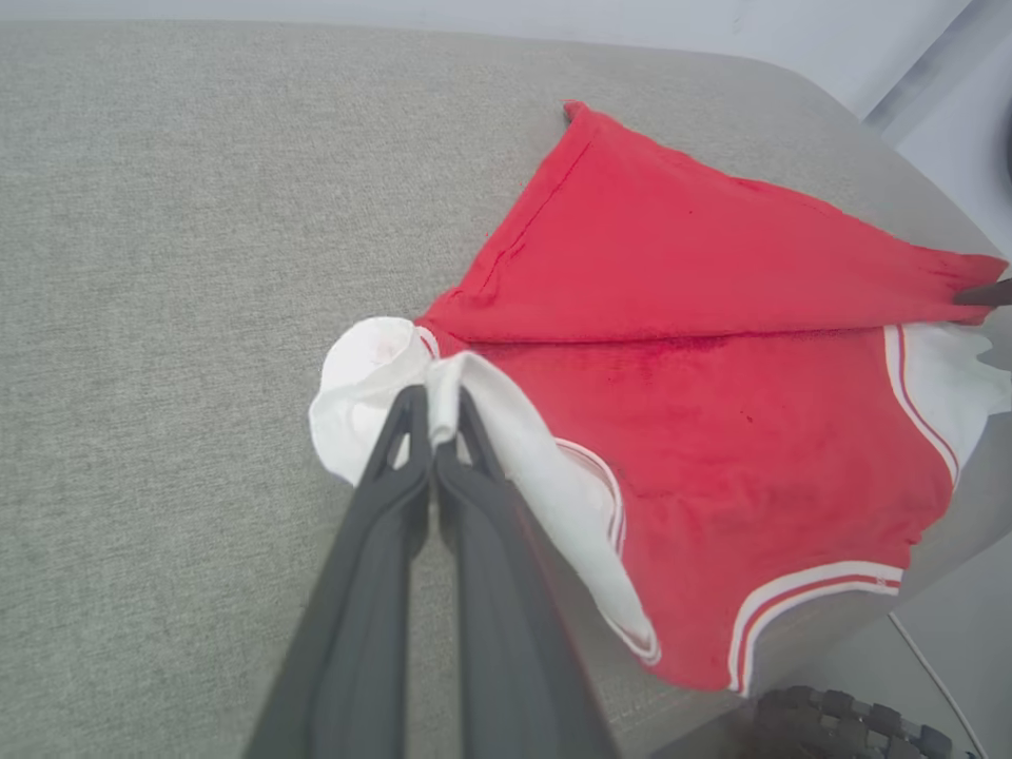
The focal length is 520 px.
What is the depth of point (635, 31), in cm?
69.3
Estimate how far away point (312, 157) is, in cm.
29.4
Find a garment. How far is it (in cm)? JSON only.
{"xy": [691, 312], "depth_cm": 28.1}
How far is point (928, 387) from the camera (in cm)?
31.7
